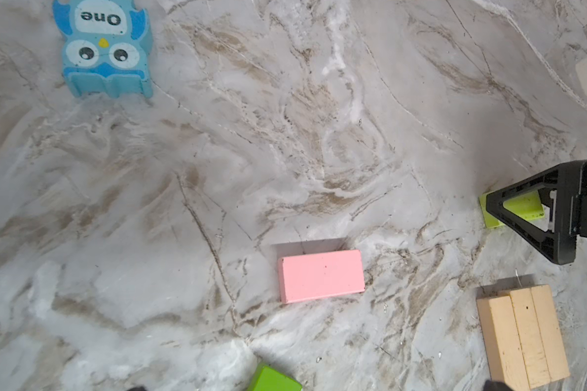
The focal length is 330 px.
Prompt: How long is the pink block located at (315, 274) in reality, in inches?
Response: 2.4 inches

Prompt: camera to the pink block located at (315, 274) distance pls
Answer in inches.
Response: 9.2 inches

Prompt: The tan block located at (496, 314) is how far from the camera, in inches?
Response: 11.0 inches

